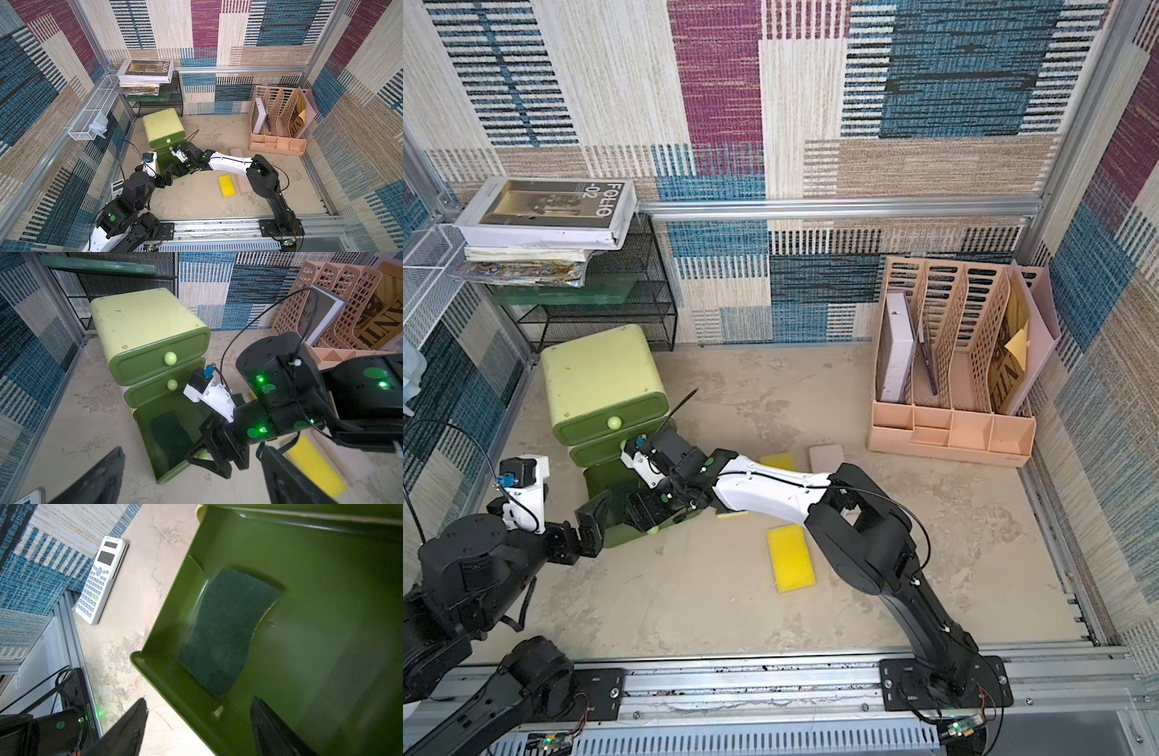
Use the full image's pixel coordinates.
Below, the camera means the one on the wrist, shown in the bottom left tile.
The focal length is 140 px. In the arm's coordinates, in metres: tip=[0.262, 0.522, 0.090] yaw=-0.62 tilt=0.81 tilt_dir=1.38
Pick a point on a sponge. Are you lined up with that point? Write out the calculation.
Sponge: at (226, 632)
Going straight down, the gripper lands at: (223, 694)
Error right in the picture ≈ 0.008 m
Error up in the picture ≈ 0.061 m
Picture right, in the arm's axes = (cos(yaw), sin(yaw)) = (cos(-0.62), sin(-0.62)) = (0.814, -0.581)
Picture up, in the arm's axes = (-sin(yaw), cos(yaw)) = (0.581, 0.814)
Move = error right · picture right + error up · picture up = 0.008 · (0.814, -0.581) + 0.061 · (0.581, 0.814) = (0.042, 0.045) m
New position = tip + move = (0.262, 0.522) + (0.042, 0.045) = (0.304, 0.567) m
Length of the move = √(0.042² + 0.045²) = 0.062 m
Lined up (within 0.02 m)? 0.062 ≥ 0.02, so no
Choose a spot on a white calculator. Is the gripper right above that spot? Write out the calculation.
White calculator: at (101, 580)
Going straight down, the gripper lands at: (223, 694)
Error right in the picture ≈ -0.243 m
Error up in the picture ≈ 0.185 m
Picture right, in the arm's axes = (cos(yaw), sin(yaw)) = (cos(-0.62), sin(-0.62)) = (0.814, -0.581)
Picture up, in the arm's axes = (-sin(yaw), cos(yaw)) = (0.581, 0.814)
Move = error right · picture right + error up · picture up = -0.243 · (0.814, -0.581) + 0.185 · (0.581, 0.814) = (-0.090, 0.292) m
New position = tip + move = (0.262, 0.522) + (-0.090, 0.292) = (0.172, 0.814) m
Length of the move = √((-0.090)² + 0.292²) = 0.306 m
Lined up (within 0.02 m)? 0.306 ≥ 0.02, so no
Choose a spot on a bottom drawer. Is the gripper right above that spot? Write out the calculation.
Bottom drawer: at (174, 600)
Going straight down, the gripper lands at: (223, 694)
Error right in the picture ≈ -0.048 m
Error up in the picture ≈ 0.098 m
Picture right, in the arm's axes = (cos(yaw), sin(yaw)) = (cos(-0.62), sin(-0.62)) = (0.814, -0.581)
Picture up, in the arm's axes = (-sin(yaw), cos(yaw)) = (0.581, 0.814)
Move = error right · picture right + error up · picture up = -0.048 · (0.814, -0.581) + 0.098 · (0.581, 0.814) = (0.018, 0.108) m
New position = tip + move = (0.262, 0.522) + (0.018, 0.108) = (0.280, 0.630) m
Length of the move = √(0.018² + 0.108²) = 0.109 m
Lined up (within 0.02 m)? 0.109 ≥ 0.02, so no
